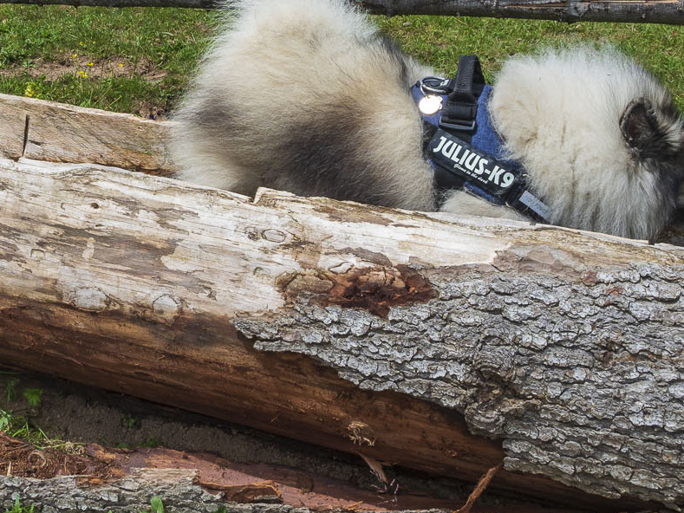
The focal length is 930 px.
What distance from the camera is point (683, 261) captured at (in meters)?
2.70

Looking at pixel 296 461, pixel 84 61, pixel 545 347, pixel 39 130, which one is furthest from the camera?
pixel 84 61

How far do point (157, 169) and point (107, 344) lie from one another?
1312 millimetres

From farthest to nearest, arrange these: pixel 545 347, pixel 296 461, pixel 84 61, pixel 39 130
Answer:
1. pixel 84 61
2. pixel 39 130
3. pixel 296 461
4. pixel 545 347

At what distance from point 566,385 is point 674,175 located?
1323 millimetres

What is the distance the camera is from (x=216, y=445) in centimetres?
323

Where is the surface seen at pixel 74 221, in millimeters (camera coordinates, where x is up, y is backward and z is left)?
(98, -2668, 784)

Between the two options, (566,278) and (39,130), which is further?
(39,130)

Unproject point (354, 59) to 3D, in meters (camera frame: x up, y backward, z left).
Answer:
(0.74, -3.49, -0.04)

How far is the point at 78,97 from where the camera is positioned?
17.5 ft

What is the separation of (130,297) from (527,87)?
1.67m

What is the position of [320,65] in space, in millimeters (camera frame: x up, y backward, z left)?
(706, -3442, 81)

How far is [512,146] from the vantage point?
11.0ft

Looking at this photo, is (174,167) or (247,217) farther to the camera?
(174,167)

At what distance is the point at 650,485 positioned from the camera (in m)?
2.64

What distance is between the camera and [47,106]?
3.78 meters

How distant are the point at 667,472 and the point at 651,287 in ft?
1.49

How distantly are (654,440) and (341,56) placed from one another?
1671 millimetres

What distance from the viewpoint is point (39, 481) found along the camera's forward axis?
273cm

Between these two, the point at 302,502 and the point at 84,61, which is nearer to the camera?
the point at 302,502

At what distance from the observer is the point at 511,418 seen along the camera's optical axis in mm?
2603

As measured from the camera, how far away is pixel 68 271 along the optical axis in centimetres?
265

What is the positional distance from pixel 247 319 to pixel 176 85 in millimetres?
3390
